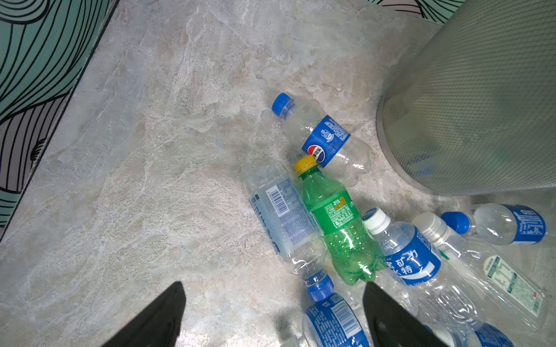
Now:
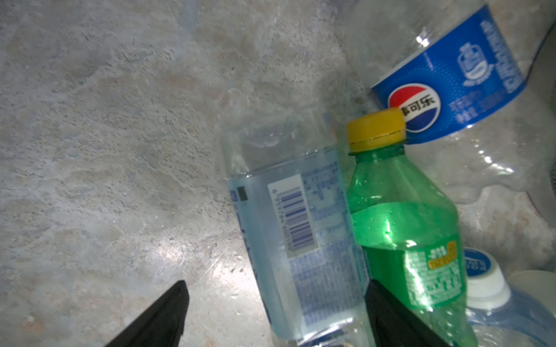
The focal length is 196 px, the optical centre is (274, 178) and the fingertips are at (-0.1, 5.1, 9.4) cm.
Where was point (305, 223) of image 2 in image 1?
[282, 202]
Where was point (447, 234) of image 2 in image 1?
[338, 195]
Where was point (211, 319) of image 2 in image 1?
[251, 284]
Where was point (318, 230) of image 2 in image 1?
[287, 203]
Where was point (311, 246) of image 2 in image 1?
[286, 210]
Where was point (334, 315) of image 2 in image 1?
[304, 238]
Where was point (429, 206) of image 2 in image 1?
[331, 187]
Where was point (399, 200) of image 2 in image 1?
[319, 187]
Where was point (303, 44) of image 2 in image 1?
[269, 139]
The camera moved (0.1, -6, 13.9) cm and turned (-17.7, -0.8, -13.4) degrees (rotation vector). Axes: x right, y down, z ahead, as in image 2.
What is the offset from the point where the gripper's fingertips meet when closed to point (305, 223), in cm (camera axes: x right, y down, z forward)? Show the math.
Same point in image 1: (282, 202)
Lens distortion: small
Without the rotation = (282, 202) rotated by (17.7, 0.8, 13.4) degrees = (286, 143)
Disparity in y = 143 - 223 = -80 px
Pixels from centre = 143 - 178 = -35 px
Depth = (focal length * move down - pixels from centre * move ahead) / disparity = (196 * (-6) - (-35) * 13.9) / (-80) = (-1176 - (-486.5)) / (-80) = -689.5 / (-80) = 8.6 cm
Right of the camera = (x - centre x) * depth / focal length = (305 - 274) * 8.6 / 196 = 1.4 cm
Down from the camera = (y - centre y) * depth / focal length = (223 - 178) * 8.6 / 196 = 2.0 cm
From the fingertips = (right, down, depth) - fingertips = (1.4, 2.0, 8.6) - (-0.1, 5.1, 9.4) = (1.5, -3.1, -0.8) cm
Would the fingertips close on that exact spot? no
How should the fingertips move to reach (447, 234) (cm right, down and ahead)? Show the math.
Same point in image 1: (338, 195)
Lens distortion: small
Without the rotation = (338, 195) rotated by (17.7, 0.8, 13.4) degrees = (343, 149)
Disparity in x = 343 - 447 = -104 px
Pixels from centre = 343 - 274 = 69 px
Depth = (focal length * move right - pixels from centre * move ahead) / disparity = (196 * 0.1 - 69 * 13.9) / (-104) = (19.6 - 959.1) / (-104) = -939.5 / (-104) = 9.0 cm
Right of the camera ≈ 8.0 cm
Down from the camera ≈ 2.4 cm
From the fingertips = (right, down, depth) - fingertips = (8.0, 2.4, 9.0) - (-0.1, 5.1, 9.4) = (8.1, -2.7, -0.4) cm
Would the fingertips close on that exact spot? no
